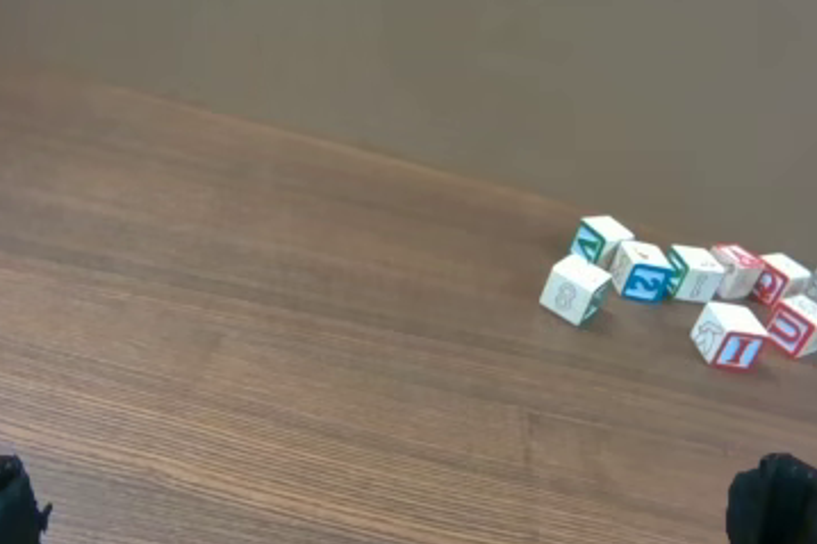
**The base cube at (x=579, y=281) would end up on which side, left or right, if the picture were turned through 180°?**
Left.

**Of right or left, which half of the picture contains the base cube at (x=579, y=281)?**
Right.

